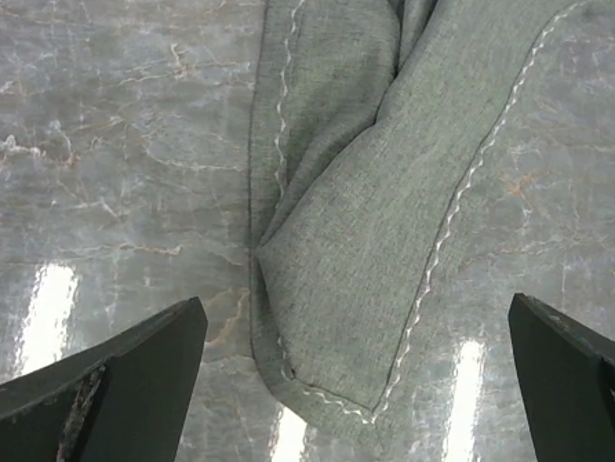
<question>Depth estimate for the spot at pixel [447, 299], please. Give it in centimeters. Just the number.</question>
<answer>40.2</answer>
<question>Depth estimate for the spot at pixel [399, 298], please. Give it in centimeters. Just the number.</question>
<answer>38.8</answer>
<question>Depth estimate for the spot at pixel [395, 453], please. Give it in centimeters. Just the number.</question>
<answer>37.6</answer>
<question>Depth estimate for the spot at pixel [219, 419], please. Give it in centimeters. Just the number.</question>
<answer>34.3</answer>
<question>Depth estimate for the spot at pixel [247, 202], please. Give it in centimeters. Just the number.</question>
<answer>36.3</answer>
<question>Depth estimate for the spot at pixel [199, 248], please. Give it in centimeters. Just the number.</question>
<answer>35.0</answer>
<question>From the camera, how far is the spot at pixel [82, 246] (centimeters)? Just the number.</question>
<answer>33.0</answer>
